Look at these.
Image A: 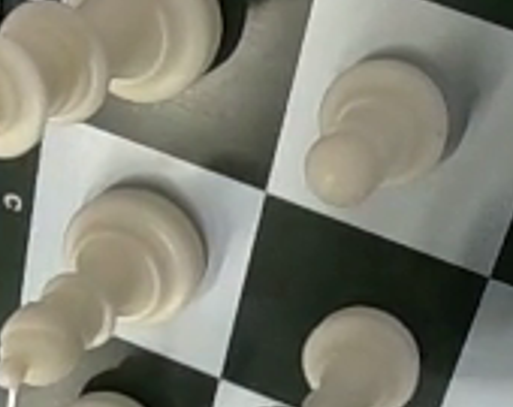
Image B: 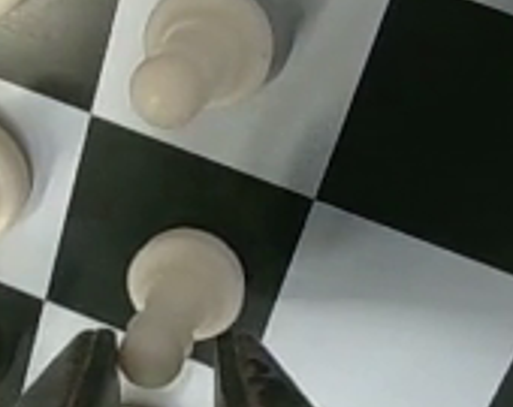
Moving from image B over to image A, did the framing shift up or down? up
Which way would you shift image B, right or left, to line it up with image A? right
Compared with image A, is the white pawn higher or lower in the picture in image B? higher
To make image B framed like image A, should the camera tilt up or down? up
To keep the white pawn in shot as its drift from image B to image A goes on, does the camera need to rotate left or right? right
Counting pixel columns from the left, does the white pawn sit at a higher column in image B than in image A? no
